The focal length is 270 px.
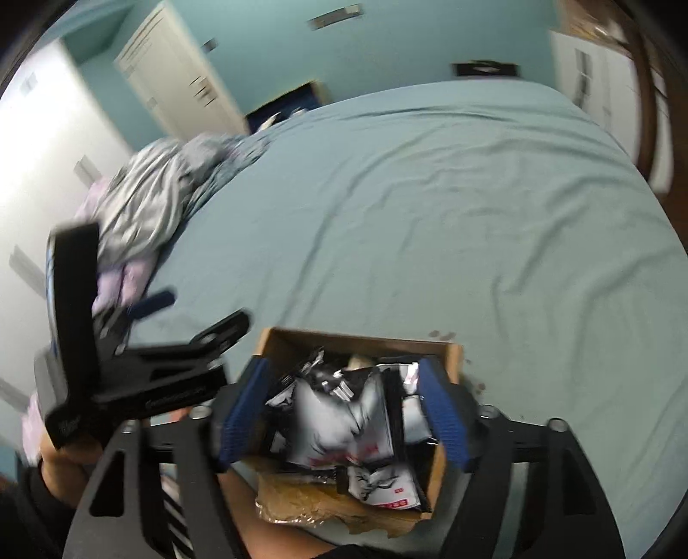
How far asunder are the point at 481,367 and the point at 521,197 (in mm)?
230

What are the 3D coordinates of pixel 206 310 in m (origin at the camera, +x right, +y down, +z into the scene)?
(-0.209, 0.027, 0.364)

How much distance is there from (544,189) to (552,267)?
0.452 ft

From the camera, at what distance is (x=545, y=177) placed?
0.895 ft

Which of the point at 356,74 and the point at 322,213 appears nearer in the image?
the point at 322,213

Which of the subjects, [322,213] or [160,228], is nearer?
[322,213]

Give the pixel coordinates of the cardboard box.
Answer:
[452, 355]

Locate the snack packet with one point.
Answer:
(339, 413)

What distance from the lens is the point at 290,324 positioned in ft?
0.959

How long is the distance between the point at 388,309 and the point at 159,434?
8.86 inches

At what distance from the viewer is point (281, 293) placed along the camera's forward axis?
1.062 feet

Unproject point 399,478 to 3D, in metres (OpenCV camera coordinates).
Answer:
(0.031, 0.103, 0.119)

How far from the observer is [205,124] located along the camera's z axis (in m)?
1.911

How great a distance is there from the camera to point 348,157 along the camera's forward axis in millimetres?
474

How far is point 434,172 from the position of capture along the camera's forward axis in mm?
356

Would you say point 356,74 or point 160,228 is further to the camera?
point 356,74

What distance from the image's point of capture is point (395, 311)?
0.840 feet

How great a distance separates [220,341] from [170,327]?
12.99 inches

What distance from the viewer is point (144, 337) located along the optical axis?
39.9cm
